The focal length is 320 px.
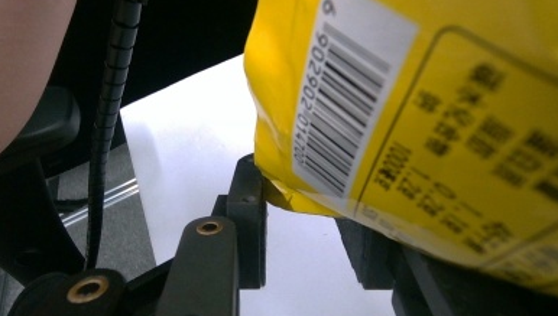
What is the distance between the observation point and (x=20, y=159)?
0.23 metres

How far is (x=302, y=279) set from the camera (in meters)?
0.20

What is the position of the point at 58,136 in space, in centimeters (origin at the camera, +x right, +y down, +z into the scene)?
(-17.0, -1.7, 24.0)

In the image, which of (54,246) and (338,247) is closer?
(338,247)

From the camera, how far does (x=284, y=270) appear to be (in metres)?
0.21

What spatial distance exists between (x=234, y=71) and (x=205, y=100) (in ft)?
0.19

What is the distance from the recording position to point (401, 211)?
0.185ft

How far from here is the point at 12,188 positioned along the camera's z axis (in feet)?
0.88

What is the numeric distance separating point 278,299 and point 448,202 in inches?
6.84

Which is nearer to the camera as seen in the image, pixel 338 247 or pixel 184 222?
pixel 338 247

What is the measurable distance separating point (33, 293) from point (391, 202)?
0.31 meters

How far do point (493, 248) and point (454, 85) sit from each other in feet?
0.13

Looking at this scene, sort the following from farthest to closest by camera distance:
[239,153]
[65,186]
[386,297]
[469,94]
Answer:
[65,186], [239,153], [386,297], [469,94]

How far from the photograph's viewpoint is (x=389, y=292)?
0.618ft

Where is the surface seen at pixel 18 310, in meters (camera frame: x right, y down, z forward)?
(-0.207, 0.122, 0.245)

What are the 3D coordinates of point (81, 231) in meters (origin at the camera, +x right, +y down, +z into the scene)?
(-0.694, 0.260, 1.090)

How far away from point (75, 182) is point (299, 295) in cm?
132.8

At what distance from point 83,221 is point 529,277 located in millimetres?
1323

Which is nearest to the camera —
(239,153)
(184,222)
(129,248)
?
(184,222)

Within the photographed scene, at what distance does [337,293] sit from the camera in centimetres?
19.4

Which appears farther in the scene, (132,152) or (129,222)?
(129,222)

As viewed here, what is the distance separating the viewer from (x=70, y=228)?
1.11 m

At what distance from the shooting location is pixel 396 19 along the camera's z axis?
4.2cm
